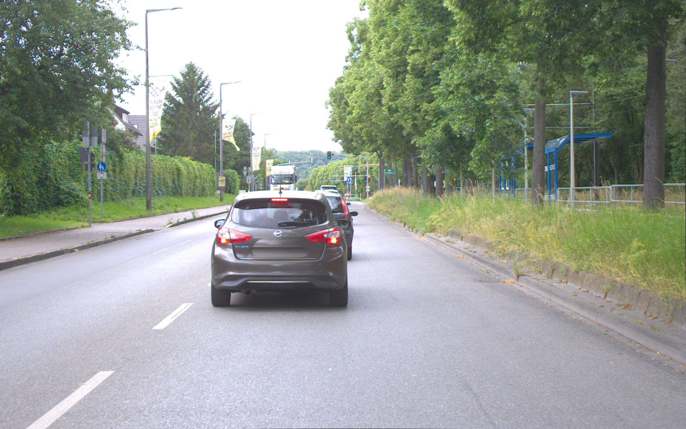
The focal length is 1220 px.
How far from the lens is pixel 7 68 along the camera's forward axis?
3627cm

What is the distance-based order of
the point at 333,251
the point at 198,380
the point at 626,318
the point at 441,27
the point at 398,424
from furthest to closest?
the point at 441,27 > the point at 333,251 > the point at 626,318 > the point at 198,380 > the point at 398,424

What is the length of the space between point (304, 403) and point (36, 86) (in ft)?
117

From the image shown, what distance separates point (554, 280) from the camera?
64.6 feet

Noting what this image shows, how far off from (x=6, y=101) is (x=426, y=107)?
2214 cm

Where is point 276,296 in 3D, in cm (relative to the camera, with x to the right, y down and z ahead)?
(-83, 111, 1585)

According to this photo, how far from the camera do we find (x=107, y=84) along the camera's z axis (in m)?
39.7

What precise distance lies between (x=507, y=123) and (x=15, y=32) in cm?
1525

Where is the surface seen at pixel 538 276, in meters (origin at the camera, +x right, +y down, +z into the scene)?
(3.36, 1.11, 20.77)

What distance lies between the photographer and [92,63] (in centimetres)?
3931

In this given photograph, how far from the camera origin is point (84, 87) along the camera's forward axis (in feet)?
136

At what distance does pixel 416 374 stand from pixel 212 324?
4395 millimetres

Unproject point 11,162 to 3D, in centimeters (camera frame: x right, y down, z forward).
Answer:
(-1175, -169, 4368)

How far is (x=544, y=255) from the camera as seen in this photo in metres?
20.8

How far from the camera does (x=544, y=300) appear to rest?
17786 millimetres

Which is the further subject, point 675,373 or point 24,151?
point 24,151

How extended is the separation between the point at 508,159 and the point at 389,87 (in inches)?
964

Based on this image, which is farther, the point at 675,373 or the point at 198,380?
the point at 675,373

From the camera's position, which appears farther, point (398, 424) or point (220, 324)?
point (220, 324)

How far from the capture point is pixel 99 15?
37.0 m

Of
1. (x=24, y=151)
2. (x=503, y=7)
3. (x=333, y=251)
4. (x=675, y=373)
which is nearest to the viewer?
(x=675, y=373)

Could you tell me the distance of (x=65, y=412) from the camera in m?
8.64

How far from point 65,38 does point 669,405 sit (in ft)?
99.2
